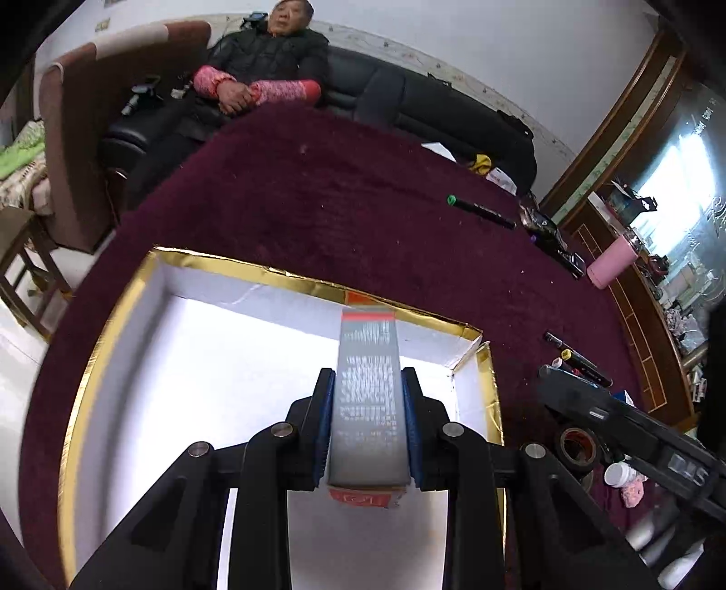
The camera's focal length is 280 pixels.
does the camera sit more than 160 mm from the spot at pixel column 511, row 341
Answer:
Yep
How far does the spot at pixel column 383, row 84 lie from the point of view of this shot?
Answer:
Around 93.2 cm
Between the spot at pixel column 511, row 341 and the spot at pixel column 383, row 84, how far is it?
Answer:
Around 122.6 cm
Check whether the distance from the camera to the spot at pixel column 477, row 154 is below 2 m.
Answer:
Yep
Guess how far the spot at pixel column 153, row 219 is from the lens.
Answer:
Around 18.0 cm
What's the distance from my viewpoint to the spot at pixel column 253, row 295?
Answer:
Around 15.8 cm
